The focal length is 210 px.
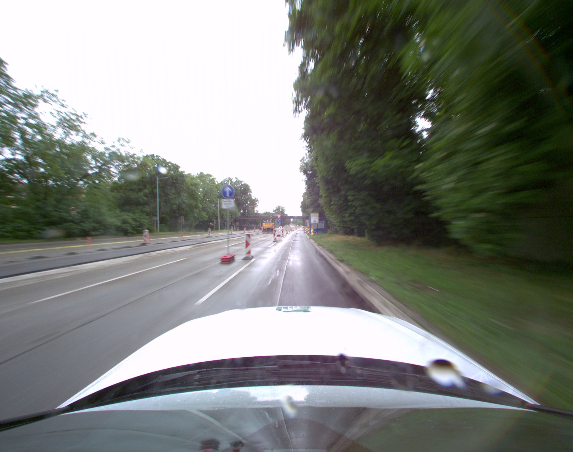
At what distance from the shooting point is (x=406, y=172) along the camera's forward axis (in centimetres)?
801

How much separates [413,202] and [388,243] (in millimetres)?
2506

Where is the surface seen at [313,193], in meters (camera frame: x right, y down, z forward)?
(4.77, -6.35, 44.62)

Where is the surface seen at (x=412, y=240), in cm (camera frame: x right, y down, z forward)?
(603, 74, 1057)

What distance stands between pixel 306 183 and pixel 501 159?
49.7m

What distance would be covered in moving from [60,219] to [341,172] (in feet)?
95.1

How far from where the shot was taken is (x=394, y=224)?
9896mm

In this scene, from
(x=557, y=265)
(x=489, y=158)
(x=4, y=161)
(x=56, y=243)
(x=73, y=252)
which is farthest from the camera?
(x=4, y=161)

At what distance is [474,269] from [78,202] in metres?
33.8

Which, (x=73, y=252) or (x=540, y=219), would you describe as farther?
(x=73, y=252)

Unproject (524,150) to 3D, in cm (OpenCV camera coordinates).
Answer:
(416, -131, 382)

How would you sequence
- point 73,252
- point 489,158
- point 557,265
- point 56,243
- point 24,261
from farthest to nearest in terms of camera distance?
point 56,243
point 73,252
point 24,261
point 557,265
point 489,158

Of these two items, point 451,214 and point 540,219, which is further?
point 540,219

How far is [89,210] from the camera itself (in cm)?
2509

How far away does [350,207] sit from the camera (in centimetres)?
1084

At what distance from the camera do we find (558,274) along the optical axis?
5270 mm

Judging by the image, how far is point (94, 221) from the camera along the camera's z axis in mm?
25881

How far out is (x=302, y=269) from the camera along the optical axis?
7788mm

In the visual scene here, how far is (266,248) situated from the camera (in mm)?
15650

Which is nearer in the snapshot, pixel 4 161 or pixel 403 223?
pixel 403 223

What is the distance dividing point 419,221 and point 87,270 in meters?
14.0

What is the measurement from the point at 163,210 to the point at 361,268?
158ft

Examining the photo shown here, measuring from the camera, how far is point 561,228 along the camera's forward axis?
21.0 ft
